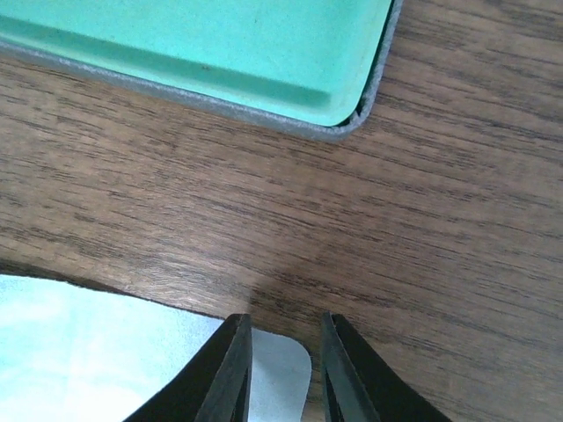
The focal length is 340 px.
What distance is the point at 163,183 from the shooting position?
101mm

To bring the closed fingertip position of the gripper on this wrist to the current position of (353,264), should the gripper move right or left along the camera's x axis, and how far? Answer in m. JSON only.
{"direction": "right", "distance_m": 0.019}

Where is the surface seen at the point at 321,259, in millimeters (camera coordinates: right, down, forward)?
(12, 14, 98)

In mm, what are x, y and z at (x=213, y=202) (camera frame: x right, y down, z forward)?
(-19, -2, 100)

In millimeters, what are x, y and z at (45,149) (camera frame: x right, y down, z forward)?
(-72, -19, 104)

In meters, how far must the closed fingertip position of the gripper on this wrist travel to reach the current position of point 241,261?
0.02

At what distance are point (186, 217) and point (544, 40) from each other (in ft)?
0.35

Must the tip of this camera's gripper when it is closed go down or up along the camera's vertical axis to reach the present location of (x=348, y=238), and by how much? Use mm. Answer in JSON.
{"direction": "up", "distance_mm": 27}

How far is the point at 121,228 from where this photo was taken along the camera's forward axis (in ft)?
0.34

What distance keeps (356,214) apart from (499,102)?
0.05m

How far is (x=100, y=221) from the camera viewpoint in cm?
10.4

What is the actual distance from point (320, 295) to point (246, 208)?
0.03 m

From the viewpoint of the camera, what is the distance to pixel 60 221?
0.344 feet

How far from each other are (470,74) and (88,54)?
4.07 inches

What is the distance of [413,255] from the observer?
0.10m

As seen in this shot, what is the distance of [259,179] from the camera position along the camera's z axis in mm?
98

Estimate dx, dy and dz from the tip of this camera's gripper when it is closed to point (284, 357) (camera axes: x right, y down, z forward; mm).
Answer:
(0, 8, 5)

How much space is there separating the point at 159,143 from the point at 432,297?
0.294 feet

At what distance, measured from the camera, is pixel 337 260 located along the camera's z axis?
0.319 feet

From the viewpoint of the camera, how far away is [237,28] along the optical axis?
0.313 ft

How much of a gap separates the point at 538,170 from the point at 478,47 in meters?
0.04

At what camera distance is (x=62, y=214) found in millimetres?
105
